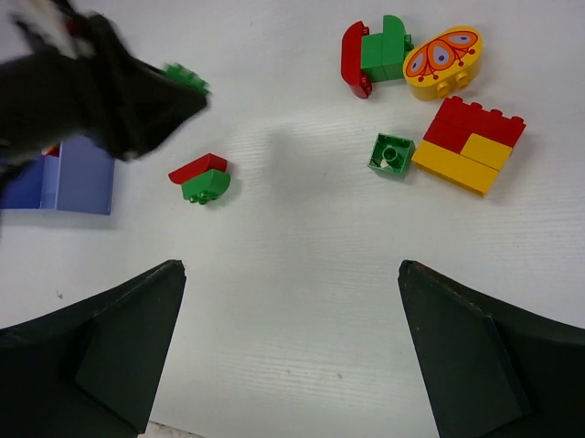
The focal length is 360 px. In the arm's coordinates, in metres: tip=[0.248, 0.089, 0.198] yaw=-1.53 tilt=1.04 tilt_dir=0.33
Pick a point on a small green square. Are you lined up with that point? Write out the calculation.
Small green square: at (391, 153)
Spot straight below the gripper: (388, 262)
Gap right in the image ~ 0.008 m
Gap up in the image ~ 0.098 m
Image right, in the arm's axes = (cos(yaw), sin(yaw)) = (cos(-1.53), sin(-1.53)) = (0.041, -0.999)
Image up, in the arm's axes = (-sin(yaw), cos(yaw)) = (0.999, 0.041)
Move = gap right * image right + gap up * image up = 0.008 * (0.041, -0.999) + 0.098 * (0.999, 0.041) = (0.098, -0.004) m
Goal = tip + move = (0.248, 0.089) + (0.098, -0.004) = (0.346, 0.085) m
Distance to move = sqrt(0.098**2 + (-0.004)**2) = 0.098 m
Lined up (within 0.02 m)? 0.098 >= 0.02, so no
